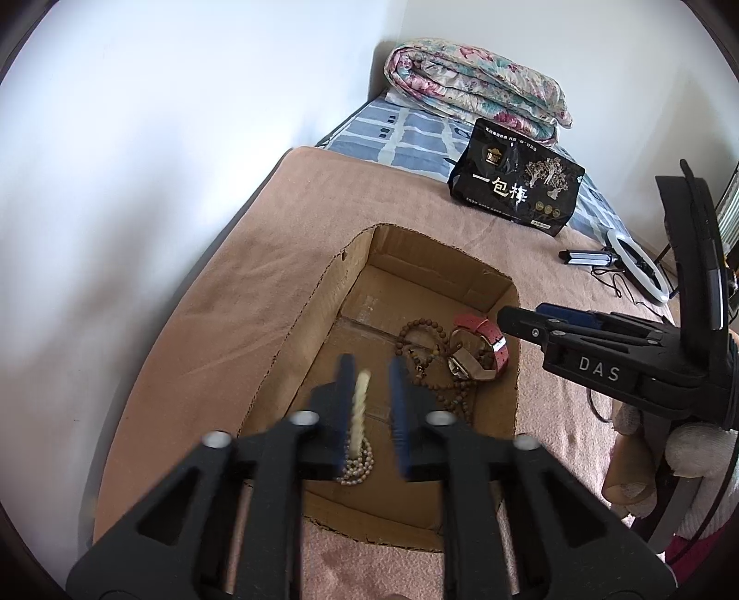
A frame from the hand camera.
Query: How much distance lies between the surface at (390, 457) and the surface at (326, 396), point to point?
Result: 15.1 centimetres
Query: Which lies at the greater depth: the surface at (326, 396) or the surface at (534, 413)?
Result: The surface at (534, 413)
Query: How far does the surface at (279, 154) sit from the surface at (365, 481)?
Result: 48.0 centimetres
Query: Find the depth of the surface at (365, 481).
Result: 18.7 centimetres
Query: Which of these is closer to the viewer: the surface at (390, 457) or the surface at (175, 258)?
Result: The surface at (390, 457)
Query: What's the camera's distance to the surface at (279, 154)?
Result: 43.4 centimetres
